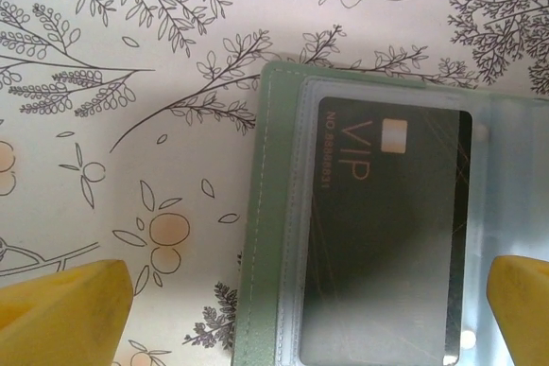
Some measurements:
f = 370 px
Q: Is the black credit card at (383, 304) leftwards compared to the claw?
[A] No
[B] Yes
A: [A] No
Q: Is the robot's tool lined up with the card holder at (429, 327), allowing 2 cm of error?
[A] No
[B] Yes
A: [A] No
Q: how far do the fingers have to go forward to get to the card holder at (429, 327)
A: 14 mm
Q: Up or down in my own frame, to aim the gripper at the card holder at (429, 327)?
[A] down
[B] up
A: [A] down
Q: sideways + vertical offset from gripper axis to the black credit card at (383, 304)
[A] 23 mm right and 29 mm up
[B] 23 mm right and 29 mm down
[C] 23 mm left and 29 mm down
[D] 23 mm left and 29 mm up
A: [B] 23 mm right and 29 mm down
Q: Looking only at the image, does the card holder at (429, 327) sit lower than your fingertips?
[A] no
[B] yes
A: [B] yes
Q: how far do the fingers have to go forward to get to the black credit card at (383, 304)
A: 15 mm
